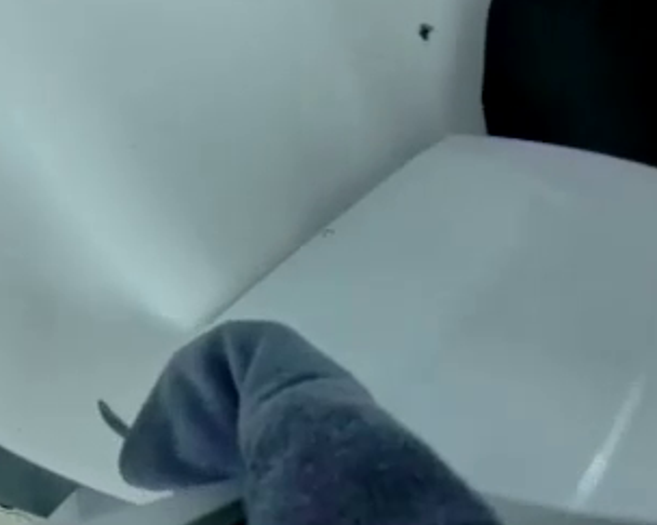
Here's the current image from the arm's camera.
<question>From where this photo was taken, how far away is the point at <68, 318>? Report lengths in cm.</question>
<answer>approximately 15.3cm</answer>
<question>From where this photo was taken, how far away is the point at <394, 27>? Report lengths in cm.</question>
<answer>approximately 23.4cm</answer>
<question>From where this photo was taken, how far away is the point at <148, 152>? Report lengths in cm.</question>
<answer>approximately 16.1cm</answer>
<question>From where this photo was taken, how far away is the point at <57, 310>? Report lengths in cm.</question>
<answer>approximately 14.8cm</answer>
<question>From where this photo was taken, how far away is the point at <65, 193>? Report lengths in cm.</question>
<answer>approximately 13.9cm</answer>
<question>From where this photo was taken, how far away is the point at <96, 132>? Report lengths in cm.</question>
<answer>approximately 14.1cm</answer>
